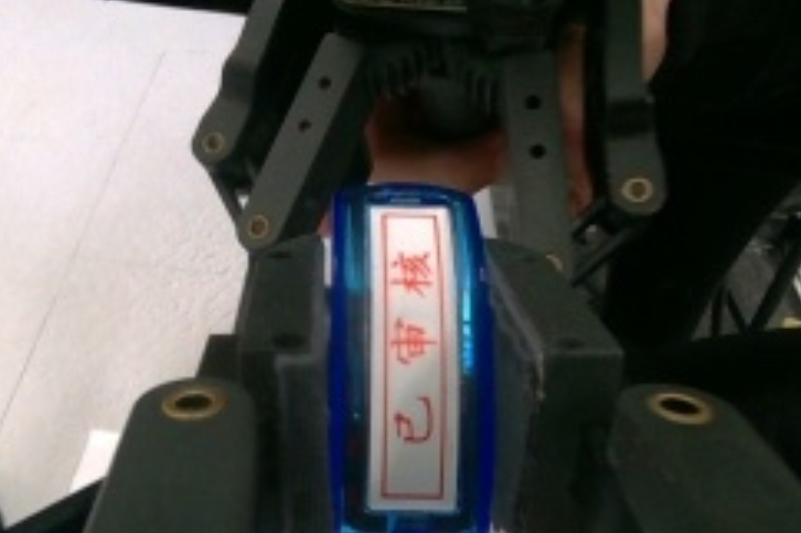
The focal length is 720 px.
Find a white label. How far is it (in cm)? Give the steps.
Location: (412, 458)
Opposite edges: (411, 508), (415, 210)
Span in the image = sqrt((415 - 411)^2 + (508 - 210)^2) = 298 px
Physical span ≈ 4.5 cm
Distance = focal length * physical span / span in the image = 720 * 4.5 / 298 = 10.9 cm
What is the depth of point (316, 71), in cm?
16.3
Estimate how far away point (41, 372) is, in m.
0.284
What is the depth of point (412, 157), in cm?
20.4
